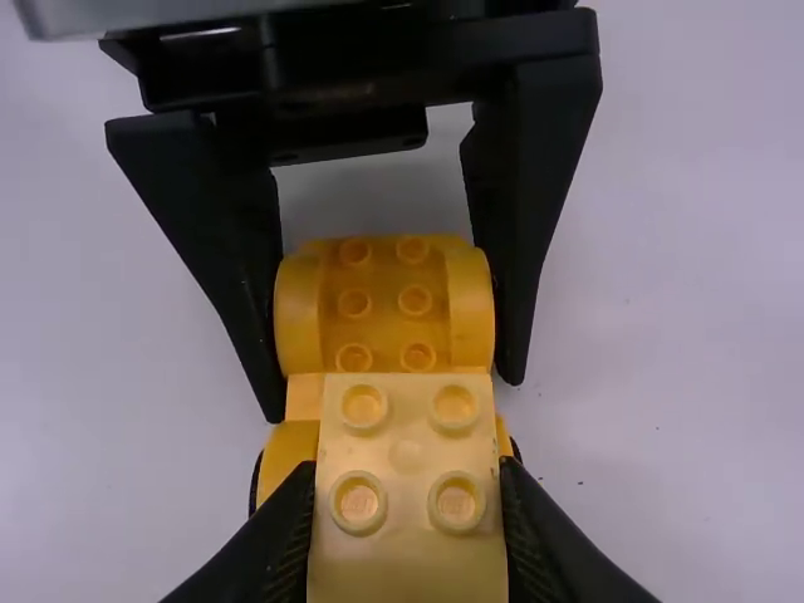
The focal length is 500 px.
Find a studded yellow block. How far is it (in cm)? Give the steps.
Pixel: (408, 518)
Endpoints: (317, 488), (499, 488)
Apparent span = 499 - 317 = 182 px
Actual span ≈ 3.1 cm
Depth = focal length * actual span / apparent span = 500 * 3.1 / 182 = 8.5 cm
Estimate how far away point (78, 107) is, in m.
0.204
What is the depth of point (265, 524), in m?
0.068
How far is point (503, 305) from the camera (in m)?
0.124
